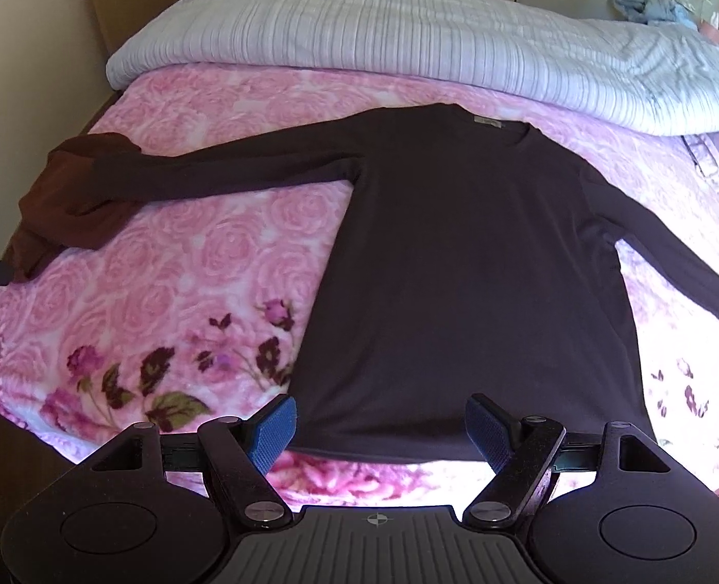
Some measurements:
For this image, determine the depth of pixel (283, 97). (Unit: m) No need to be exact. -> about 0.71 meters
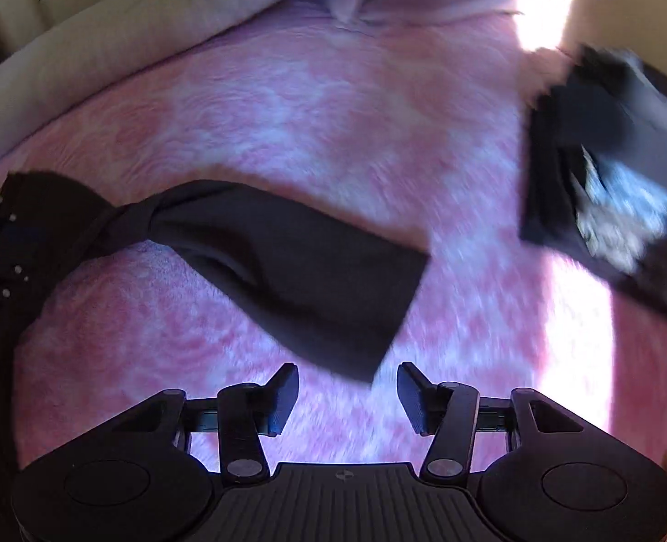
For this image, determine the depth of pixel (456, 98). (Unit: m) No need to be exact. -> about 0.40 meters
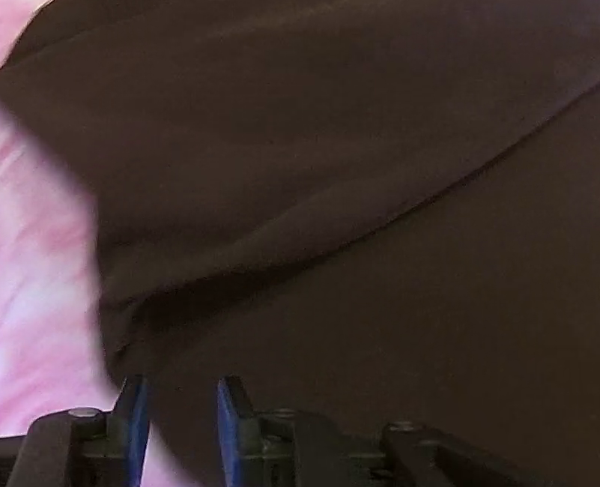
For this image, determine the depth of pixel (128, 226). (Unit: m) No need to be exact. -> about 0.21 meters
